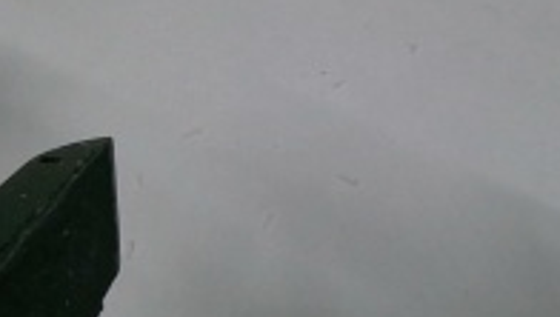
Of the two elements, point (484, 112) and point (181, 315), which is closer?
point (181, 315)

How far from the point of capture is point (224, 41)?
19.0cm

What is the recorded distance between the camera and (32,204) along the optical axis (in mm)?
76

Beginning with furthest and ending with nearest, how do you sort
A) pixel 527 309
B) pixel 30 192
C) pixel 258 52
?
pixel 258 52
pixel 527 309
pixel 30 192

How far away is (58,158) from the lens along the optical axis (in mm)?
90

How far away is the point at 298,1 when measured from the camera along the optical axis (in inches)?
7.83

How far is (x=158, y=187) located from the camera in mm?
157

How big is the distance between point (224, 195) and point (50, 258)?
7.9 centimetres

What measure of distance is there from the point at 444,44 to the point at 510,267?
2.88 inches

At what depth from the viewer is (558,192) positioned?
5.66 inches

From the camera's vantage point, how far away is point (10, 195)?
0.259 feet

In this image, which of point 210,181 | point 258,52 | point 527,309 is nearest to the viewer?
point 527,309

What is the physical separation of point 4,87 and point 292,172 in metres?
0.094

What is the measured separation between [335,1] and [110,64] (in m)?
0.073

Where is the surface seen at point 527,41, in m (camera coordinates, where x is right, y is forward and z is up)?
(0.072, 0.177, 0.034)

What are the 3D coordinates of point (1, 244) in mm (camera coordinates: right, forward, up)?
(-30, 67, -9)

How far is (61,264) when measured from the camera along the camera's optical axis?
0.079 meters

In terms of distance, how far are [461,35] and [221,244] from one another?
0.311 ft

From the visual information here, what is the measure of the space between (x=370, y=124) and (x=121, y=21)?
0.091 m

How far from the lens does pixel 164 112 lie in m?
0.173

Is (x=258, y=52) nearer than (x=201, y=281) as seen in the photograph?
No

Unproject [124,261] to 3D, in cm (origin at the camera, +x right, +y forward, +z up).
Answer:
(-3.5, 14.4, -2.3)

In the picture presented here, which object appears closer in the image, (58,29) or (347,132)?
(347,132)
